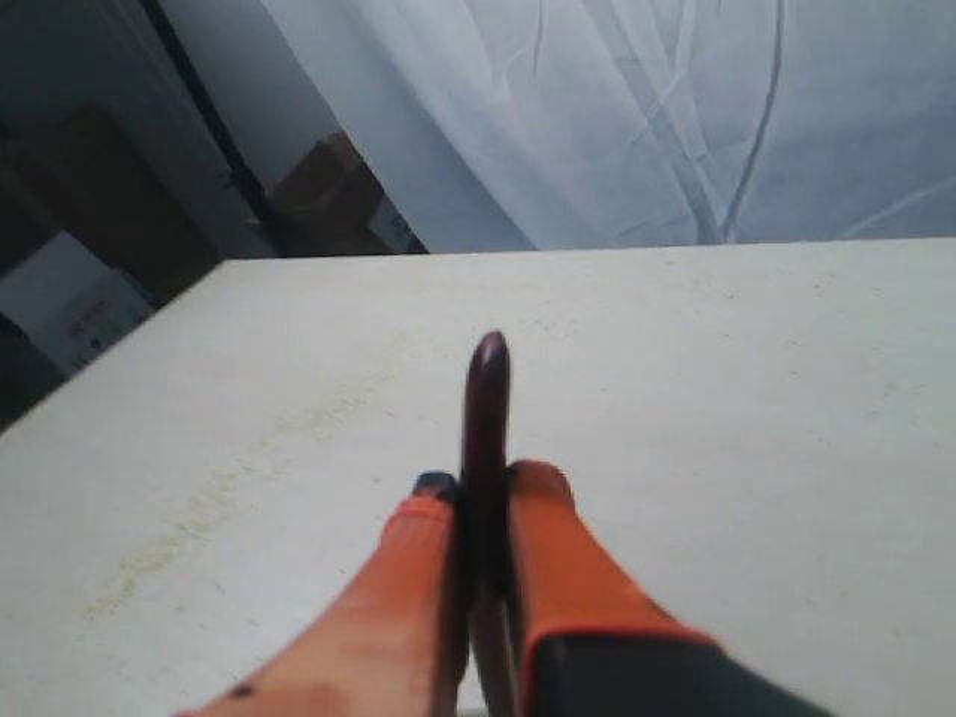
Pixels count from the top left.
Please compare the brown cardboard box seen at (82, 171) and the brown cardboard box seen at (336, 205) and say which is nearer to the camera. the brown cardboard box seen at (336, 205)
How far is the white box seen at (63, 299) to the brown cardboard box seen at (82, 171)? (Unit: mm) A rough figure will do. 353 mm
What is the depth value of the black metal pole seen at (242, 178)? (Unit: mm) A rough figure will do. 910 mm
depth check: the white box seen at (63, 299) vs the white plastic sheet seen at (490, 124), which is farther the white box
